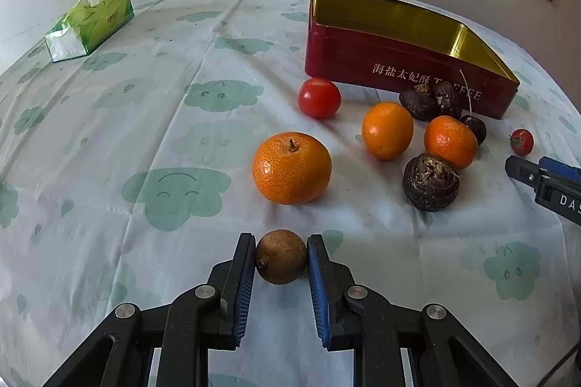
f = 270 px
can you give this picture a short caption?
gripper at work on a cloud-print tablecloth
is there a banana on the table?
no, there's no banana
The red tomato at <318, 97> — how wide is it in reality? Give it in m.
0.031 meters.
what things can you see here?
a black gripper holding a small round brown item, some orange citrus fruits, small red fruits, dark wrinkled items, a dark red tin, a green tissue pack and part of a black and blue device, all on a cloud-print tablecloth.
